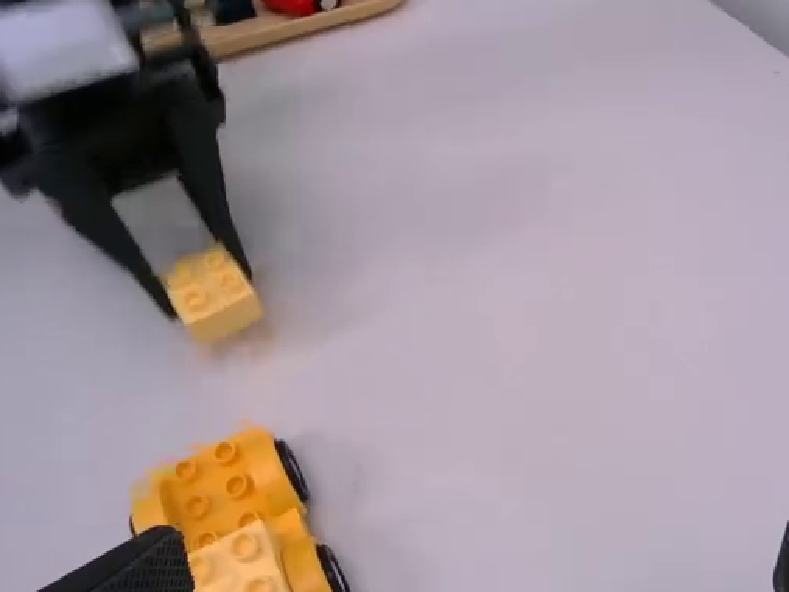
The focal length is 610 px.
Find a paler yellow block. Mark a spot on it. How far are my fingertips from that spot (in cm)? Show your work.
Where the fingertips would meet: pixel (480, 556), depth ≈ 9.5 cm
Paler yellow block: pixel (213, 298), depth ≈ 26.5 cm
Forward = object depth - fingertip depth = 26.5 - 9.5 = 17.0 cm
Right of the fingertips ≈ -11.5 cm
Down from the fingertips ≈ -5.0 cm
Straight-line distance = √(forward² + right² + down²) = √(17.0² + (-11.5)² + (-5.0)²) = 21.1 cm
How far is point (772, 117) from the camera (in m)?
0.387
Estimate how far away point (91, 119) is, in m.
0.242
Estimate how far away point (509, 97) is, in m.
0.403
